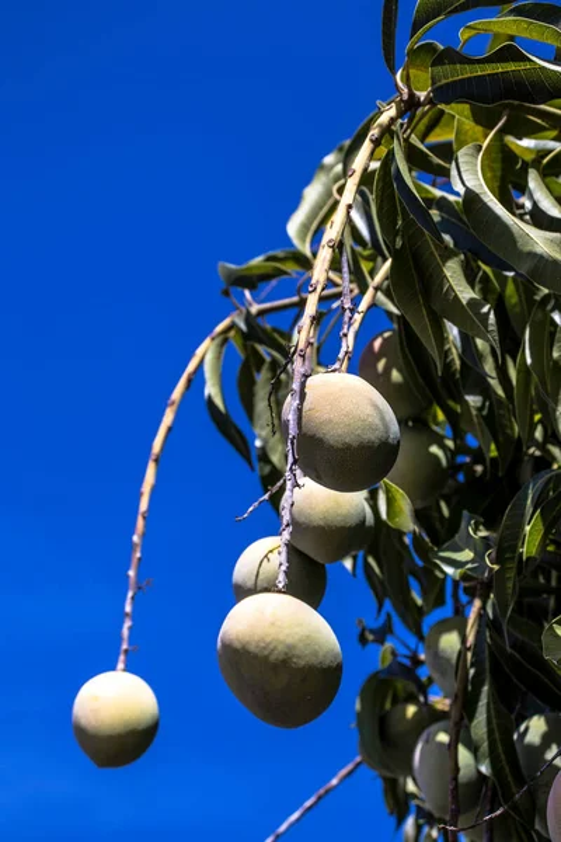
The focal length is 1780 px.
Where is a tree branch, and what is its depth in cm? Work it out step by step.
Location: (310, 313)
Endpoints: (276, 587), (399, 98)
Apparent span = √((399 − 276)² + (587 − 98)²) = 504 px
Real span ≈ 34.2 cm
Distance from the camera = focal length × real span ÷ apparent span = 1780 × 34.2 ÷ 504 = 120.8 cm
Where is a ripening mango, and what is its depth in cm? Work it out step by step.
Location: (279, 658)
Endpoints: (243, 599), (316, 717)
Apparent span = √((316 − 243)² + (717 − 599)²) = 139 px
Real span ≈ 8.6 cm
Distance from the camera = focal length × real span ÷ apparent span = 1780 × 8.6 ÷ 139 = 110.1 cm
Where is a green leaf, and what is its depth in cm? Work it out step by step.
Location: (494, 724)
Endpoints: (483, 615), (530, 825)
Apparent span = √((530 − 483)² + (825 − 615)²) = 215 px
Real span ≈ 18.3 cm
Distance from the camera = focal length × real span ÷ apparent span = 1780 × 18.3 ÷ 215 = 151.5 cm
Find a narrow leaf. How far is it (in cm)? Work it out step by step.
Location: (515, 540)
Endpoints: (504, 619), (540, 472)
Apparent span = √((540 − 504)² + (619 − 472)²) = 151 px
Real span ≈ 12.3 cm
Distance from the camera = focal length × real span ÷ apparent span = 1780 × 12.3 ÷ 151 = 145.0 cm
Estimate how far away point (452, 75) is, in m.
1.36
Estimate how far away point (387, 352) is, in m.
1.66
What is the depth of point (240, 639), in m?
1.10
